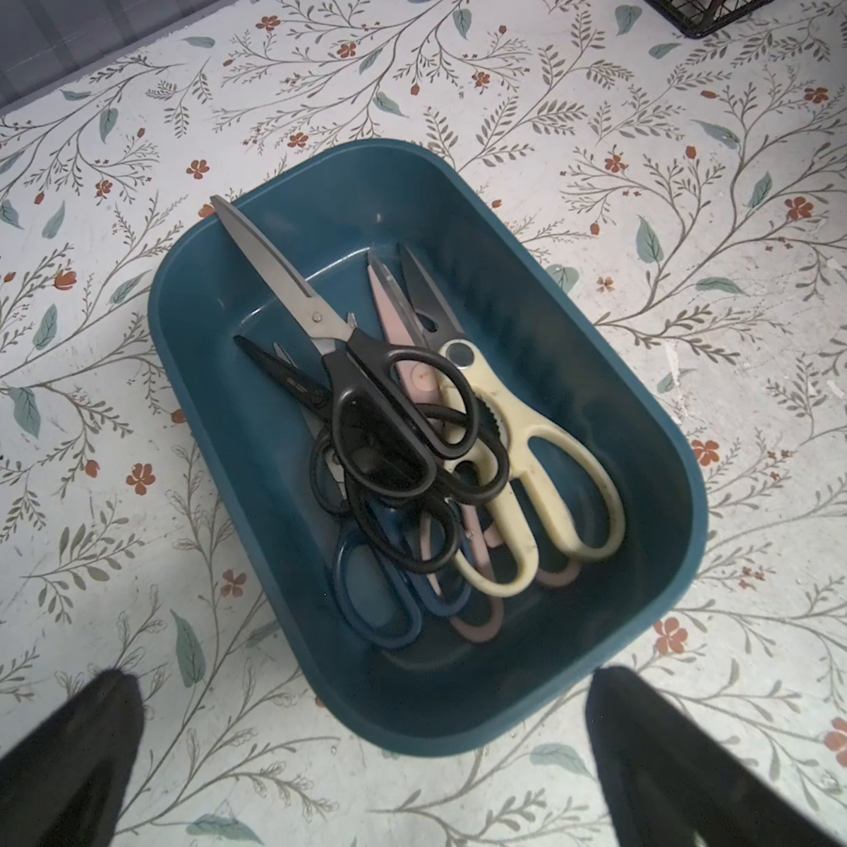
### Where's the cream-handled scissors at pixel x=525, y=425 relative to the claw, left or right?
right

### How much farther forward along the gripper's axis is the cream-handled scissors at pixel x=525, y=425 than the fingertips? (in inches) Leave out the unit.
5.7

